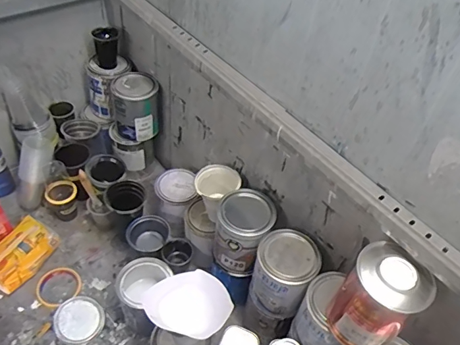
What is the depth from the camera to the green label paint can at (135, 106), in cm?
105.9
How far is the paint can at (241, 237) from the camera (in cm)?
83.2
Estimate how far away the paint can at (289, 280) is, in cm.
77.7
